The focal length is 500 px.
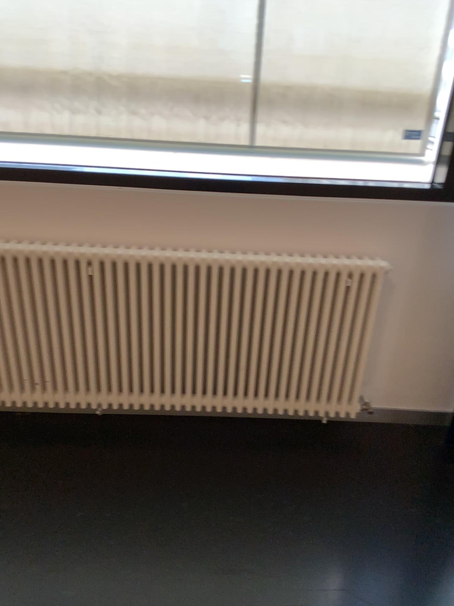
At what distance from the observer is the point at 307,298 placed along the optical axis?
210 cm

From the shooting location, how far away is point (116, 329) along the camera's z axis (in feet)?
6.90

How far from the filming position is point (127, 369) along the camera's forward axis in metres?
2.17

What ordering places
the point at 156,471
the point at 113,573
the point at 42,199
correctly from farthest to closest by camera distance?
the point at 156,471, the point at 42,199, the point at 113,573

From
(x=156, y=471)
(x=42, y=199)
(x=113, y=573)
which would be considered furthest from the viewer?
(x=156, y=471)

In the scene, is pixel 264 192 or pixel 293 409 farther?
pixel 293 409

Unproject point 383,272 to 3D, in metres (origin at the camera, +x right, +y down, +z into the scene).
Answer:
(0.66, -0.10, 2.11)

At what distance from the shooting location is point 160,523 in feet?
5.94

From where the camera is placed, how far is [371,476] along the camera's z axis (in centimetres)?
210

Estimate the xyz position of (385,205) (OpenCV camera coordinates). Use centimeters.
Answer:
(64, -36, 202)

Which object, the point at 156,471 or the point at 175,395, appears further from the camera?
the point at 175,395

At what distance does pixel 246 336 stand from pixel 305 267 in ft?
1.33

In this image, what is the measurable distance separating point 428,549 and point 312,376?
31.1 inches

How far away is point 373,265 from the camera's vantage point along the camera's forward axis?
2.06m

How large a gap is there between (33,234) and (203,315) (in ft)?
2.45

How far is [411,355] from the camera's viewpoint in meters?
2.30

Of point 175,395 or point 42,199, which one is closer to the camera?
point 42,199

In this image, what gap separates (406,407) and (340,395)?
364mm

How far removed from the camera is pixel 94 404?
2225mm

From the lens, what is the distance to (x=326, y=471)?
210 cm

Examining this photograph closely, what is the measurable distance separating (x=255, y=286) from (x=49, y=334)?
87 centimetres

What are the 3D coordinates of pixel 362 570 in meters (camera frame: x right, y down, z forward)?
(0.46, 0.93, 1.69)

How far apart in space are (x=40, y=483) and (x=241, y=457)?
2.66 ft
